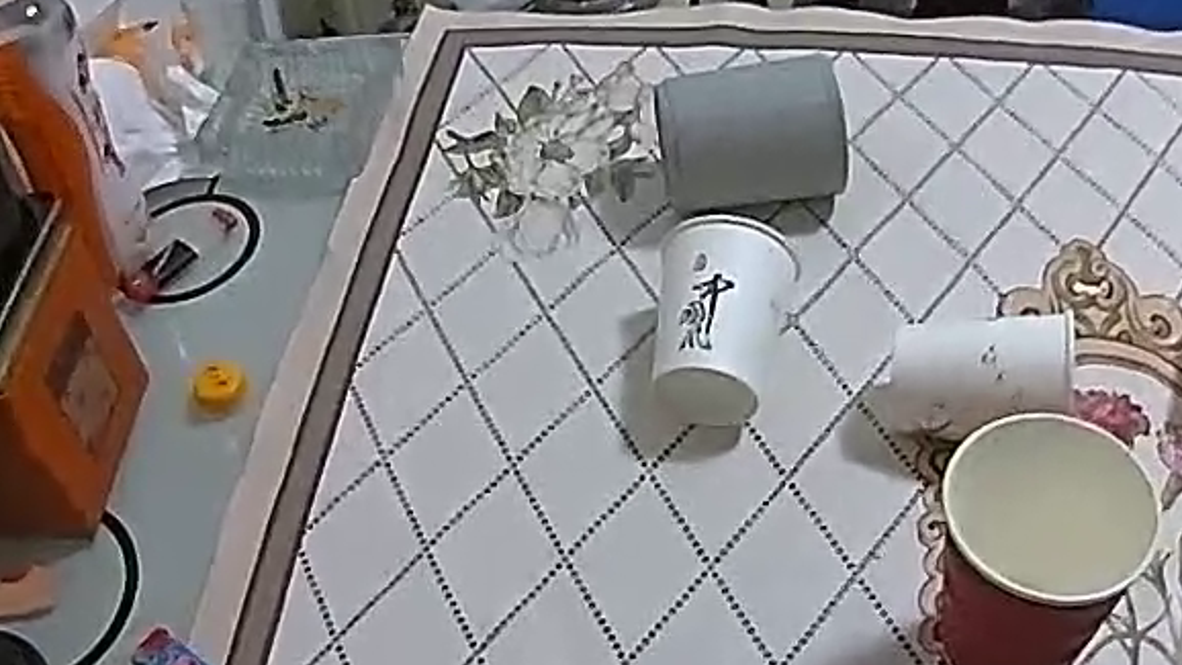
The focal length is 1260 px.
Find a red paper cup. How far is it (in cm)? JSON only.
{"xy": [1033, 575], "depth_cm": 46.2}
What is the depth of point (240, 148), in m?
0.815
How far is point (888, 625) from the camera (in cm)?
56.7
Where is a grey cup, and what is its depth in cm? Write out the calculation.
Pixel: (753, 140)
Edges: (659, 149), (845, 122)
Size in pixels = sqrt((845 - 659)**2 + (149 - 122)**2) = 188 px
Physical size ~ 10.8 cm
Distance from the camera = focal length * physical size / size in pixels = 1260 * 10.8 / 188 = 72.4 cm
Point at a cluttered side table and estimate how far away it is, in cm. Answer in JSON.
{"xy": [285, 322], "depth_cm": 72.1}
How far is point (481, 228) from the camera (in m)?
0.756
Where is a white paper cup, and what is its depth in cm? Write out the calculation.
Pixel: (982, 375)
Edges: (875, 382), (1073, 373)
Size in pixels = sqrt((1073 - 875)**2 + (382 - 373)**2) = 198 px
Physical size ~ 9.7 cm
Distance from the camera = focal length * physical size / size in pixels = 1260 * 9.7 / 198 = 61.7 cm
